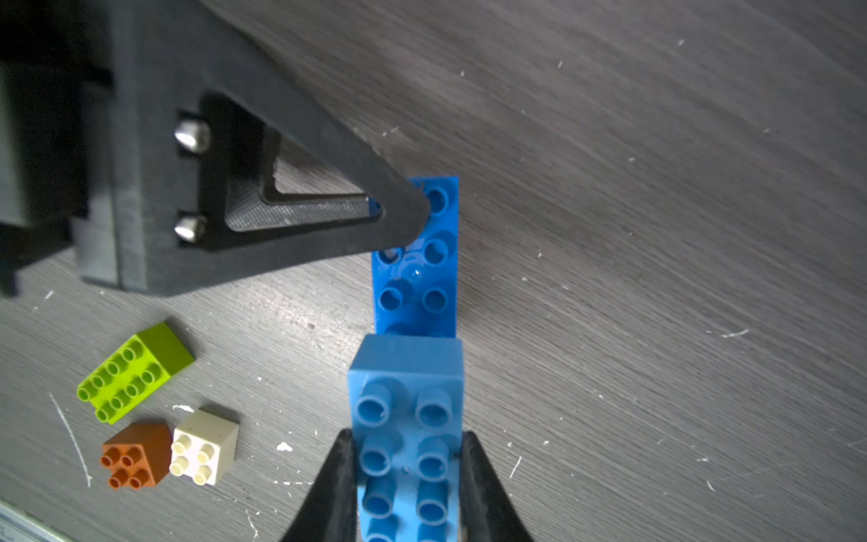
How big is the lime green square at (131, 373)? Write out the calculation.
Real span: about 6.6 cm
Edge pixels: (92, 404), (177, 338)
Span in the image = sqrt((177 - 92)^2 + (404 - 338)^2) = 108 px
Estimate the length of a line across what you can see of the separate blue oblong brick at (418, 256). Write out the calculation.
Real span: about 2.8 cm
Edge pixels: (372, 255), (457, 257)
Span in the image = sqrt((457 - 372)^2 + (257 - 255)^2) = 85 px
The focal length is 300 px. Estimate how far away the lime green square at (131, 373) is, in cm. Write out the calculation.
Depth = focal length * real span / span in the image = 300 * 6.6 / 108 = 18.3 cm
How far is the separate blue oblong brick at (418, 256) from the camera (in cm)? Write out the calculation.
Depth = focal length * real span / span in the image = 300 * 2.8 / 85 = 9.9 cm
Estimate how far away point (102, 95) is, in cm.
6.1
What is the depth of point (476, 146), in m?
0.151
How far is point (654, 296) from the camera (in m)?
0.156
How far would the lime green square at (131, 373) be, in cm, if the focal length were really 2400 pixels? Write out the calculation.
Depth = focal length * real span / span in the image = 2400 * 6.6 / 108 = 146.7 cm
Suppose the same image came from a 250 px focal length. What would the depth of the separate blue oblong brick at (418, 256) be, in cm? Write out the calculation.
Depth = focal length * real span / span in the image = 250 * 2.8 / 85 = 8.2 cm
